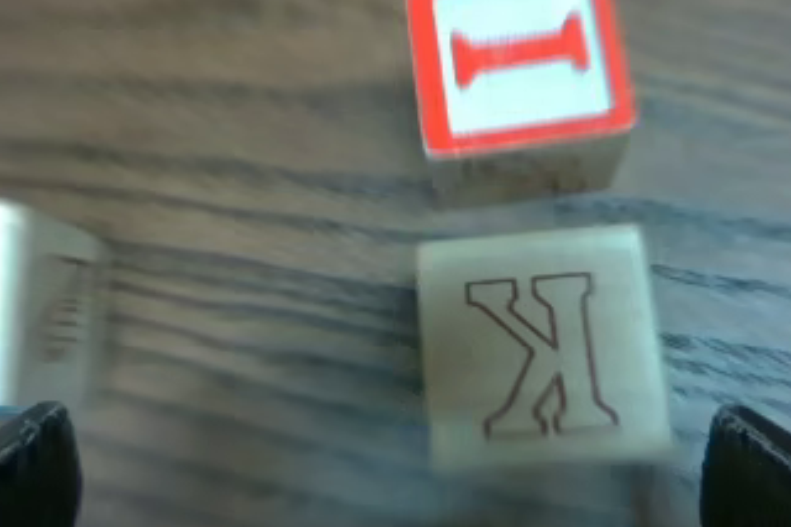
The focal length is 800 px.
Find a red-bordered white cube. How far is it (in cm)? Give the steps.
Location: (522, 68)
Edge pixels: (418, 92), (623, 59)
Span in pixels = √((623 − 418)² + (92 − 59)²) = 208 px
Physical span ≈ 2.9 cm
Distance = focal length × physical span / span in pixels = 800 × 2.9 / 208 = 11.2 cm
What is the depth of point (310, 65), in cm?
15.4
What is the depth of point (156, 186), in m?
0.150
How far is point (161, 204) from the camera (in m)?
0.149
